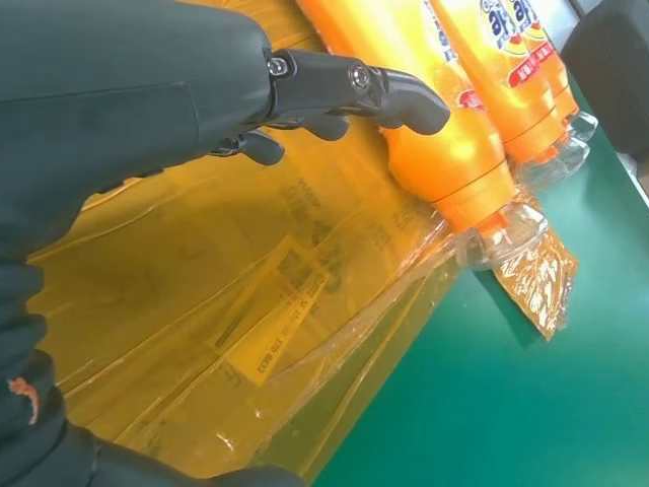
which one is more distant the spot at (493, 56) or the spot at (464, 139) spot at (493, 56)
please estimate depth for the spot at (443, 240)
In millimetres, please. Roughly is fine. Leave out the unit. 337
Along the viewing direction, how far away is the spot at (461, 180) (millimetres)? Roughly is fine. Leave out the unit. 295
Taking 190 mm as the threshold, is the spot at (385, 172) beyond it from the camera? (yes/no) yes
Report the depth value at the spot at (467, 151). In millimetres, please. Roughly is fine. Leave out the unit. 291
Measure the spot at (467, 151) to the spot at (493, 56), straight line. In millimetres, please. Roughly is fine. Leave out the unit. 122
